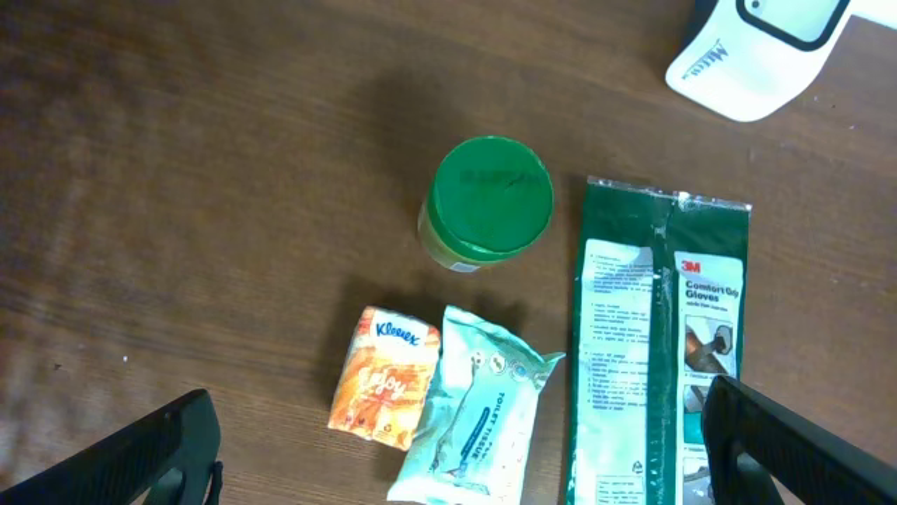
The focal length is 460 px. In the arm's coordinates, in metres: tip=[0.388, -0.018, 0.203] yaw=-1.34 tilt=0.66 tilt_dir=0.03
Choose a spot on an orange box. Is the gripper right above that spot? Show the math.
Orange box: pixel (394, 349)
Going straight down, the gripper lands at: (400, 366)
Offset right in the image ≈ -0.004 m
Offset up in the image ≈ 0.009 m
Image right, in the arm's axes = (cos(yaw), sin(yaw)) = (cos(-1.34), sin(-1.34)) = (0.229, -0.973)
Image up, in the arm's axes = (-sin(yaw), cos(yaw)) = (0.973, 0.229)
Move = offset right × image right + offset up × image up = -0.004 × (0.229, -0.973) + 0.009 × (0.973, 0.229) = (0.008, 0.006) m
Target = tip + move = (0.388, -0.018) + (0.008, 0.006) = (0.396, -0.012) m
Length of the move = √(0.008² + 0.006²) = 0.010 m
Lined up (within 0.02 m)? 0.010 < 0.02, so yes
